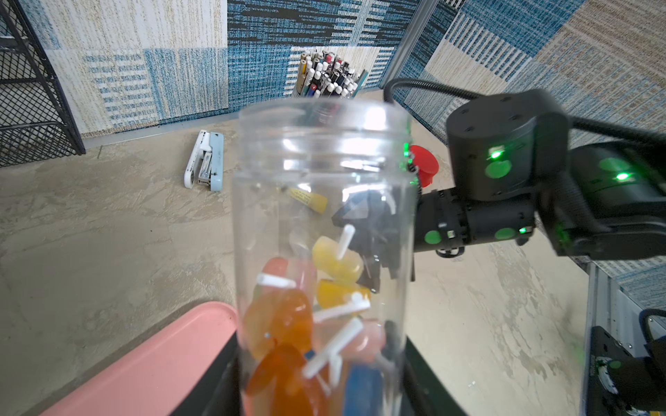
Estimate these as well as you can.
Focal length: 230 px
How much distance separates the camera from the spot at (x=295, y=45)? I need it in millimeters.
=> about 489 mm
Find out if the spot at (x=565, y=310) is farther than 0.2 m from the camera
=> yes
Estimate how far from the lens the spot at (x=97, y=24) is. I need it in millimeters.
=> about 281 mm
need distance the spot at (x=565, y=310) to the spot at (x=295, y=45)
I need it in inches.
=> about 29 in
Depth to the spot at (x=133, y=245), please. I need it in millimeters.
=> about 276 mm
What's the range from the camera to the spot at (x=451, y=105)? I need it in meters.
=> about 0.68 m
